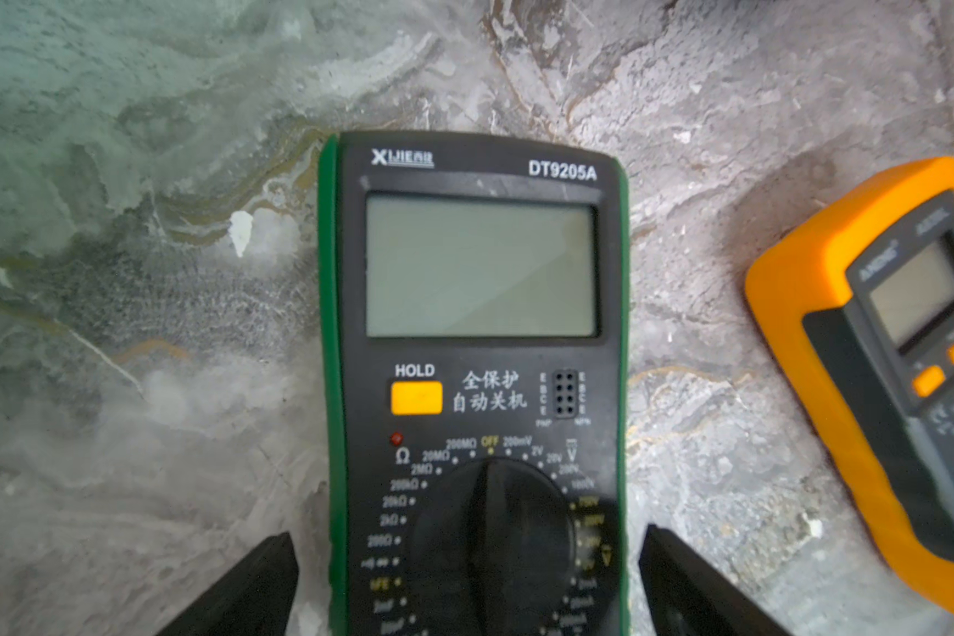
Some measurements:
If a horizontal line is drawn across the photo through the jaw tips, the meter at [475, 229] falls above it.
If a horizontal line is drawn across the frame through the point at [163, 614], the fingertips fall above it.
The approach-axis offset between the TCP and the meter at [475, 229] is 0.03 metres.
